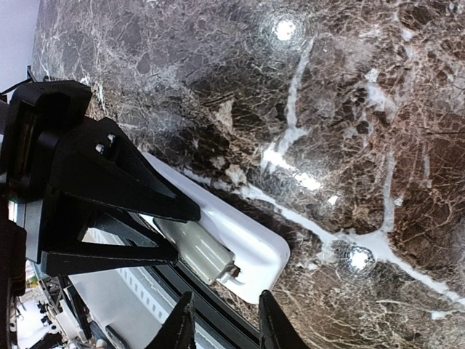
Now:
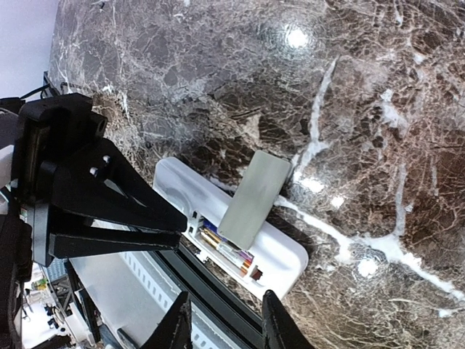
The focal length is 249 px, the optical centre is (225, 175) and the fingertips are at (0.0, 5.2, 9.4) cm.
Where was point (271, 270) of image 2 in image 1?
[249, 266]
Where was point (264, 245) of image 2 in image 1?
[242, 239]
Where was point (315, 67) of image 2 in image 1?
[292, 47]
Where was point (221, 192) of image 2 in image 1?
[195, 185]
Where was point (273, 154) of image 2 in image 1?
[247, 143]
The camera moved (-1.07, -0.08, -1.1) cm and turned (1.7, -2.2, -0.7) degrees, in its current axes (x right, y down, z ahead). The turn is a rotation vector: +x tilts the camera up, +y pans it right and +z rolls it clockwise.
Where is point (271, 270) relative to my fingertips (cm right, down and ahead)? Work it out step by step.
Match in image 1: (249, 266)
Lens distortion: too large to triangulate
Depth: about 13.4 cm
Right of the camera: about 2.6 cm
Down from the camera: about 5.4 cm
Offset = (right, down, depth) - fingertips = (2.6, 5.4, 13.4) - (0.0, 5.2, 9.4) = (2.6, 0.2, 4.0) cm
If I closed now, would that point be between the fingertips? no
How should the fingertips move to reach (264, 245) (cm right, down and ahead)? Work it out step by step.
Match in image 1: (242, 239)
Lens distortion: too large to triangulate
Depth: about 13.5 cm
Right of the camera = (x - centre x) * depth / focal length = (264 - 225) * 13.5 / 249 = 2.1 cm
Down from the camera = (y - centre y) * depth / focal length = (245 - 175) * 13.5 / 249 = 3.8 cm
Offset = (right, down, depth) - fingertips = (2.1, 3.8, 13.5) - (0.0, 5.2, 9.4) = (2.1, -1.4, 4.1) cm
If I closed now, would that point be between the fingertips? no
